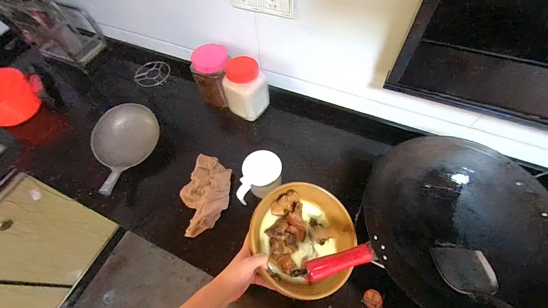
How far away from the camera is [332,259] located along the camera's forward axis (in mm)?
451

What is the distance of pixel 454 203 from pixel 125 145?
0.884m

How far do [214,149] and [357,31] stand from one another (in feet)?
1.906

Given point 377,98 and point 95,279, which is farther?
point 95,279

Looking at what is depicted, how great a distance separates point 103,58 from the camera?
1.058 m

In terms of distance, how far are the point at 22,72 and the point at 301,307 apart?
1.471m

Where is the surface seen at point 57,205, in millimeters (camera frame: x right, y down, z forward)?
(-856, 202, 1003)

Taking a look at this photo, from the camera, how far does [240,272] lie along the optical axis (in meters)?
0.451

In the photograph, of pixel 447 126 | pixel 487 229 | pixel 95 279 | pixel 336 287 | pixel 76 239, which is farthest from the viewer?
pixel 95 279

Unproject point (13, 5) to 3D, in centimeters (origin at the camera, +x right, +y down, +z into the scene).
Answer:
(-88.5, -50.5, 86.3)

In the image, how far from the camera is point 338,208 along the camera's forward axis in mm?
576

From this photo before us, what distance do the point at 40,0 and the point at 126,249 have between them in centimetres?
118.8

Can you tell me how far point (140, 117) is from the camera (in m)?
0.775

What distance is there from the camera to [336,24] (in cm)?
62.2

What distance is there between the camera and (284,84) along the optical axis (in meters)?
0.789

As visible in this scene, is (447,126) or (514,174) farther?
(447,126)

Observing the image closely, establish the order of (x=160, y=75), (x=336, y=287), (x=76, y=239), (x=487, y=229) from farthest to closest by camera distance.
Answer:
(x=76, y=239) → (x=160, y=75) → (x=487, y=229) → (x=336, y=287)

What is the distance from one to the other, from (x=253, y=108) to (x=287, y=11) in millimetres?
298

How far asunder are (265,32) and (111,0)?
28.50 inches

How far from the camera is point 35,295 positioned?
108.0 centimetres

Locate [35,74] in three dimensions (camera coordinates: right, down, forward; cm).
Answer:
(-87.4, -29.1, 93.1)

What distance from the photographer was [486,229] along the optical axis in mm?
547
